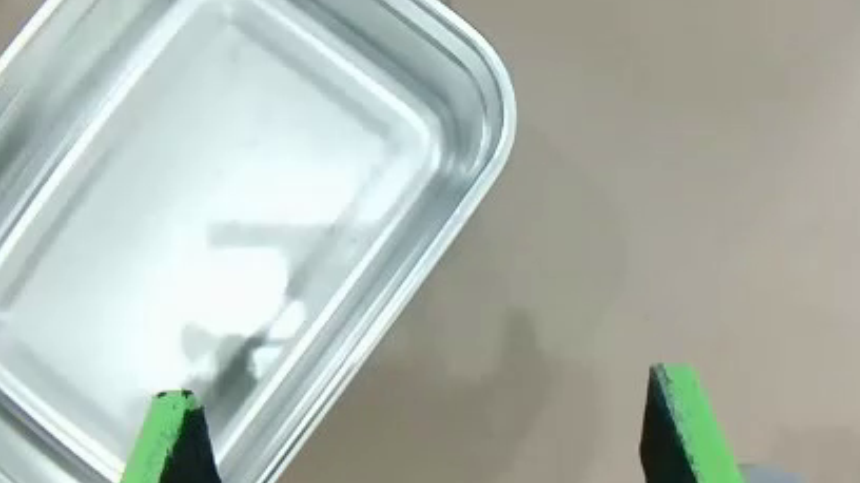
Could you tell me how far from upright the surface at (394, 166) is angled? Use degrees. 89 degrees
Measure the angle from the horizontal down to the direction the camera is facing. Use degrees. 80 degrees
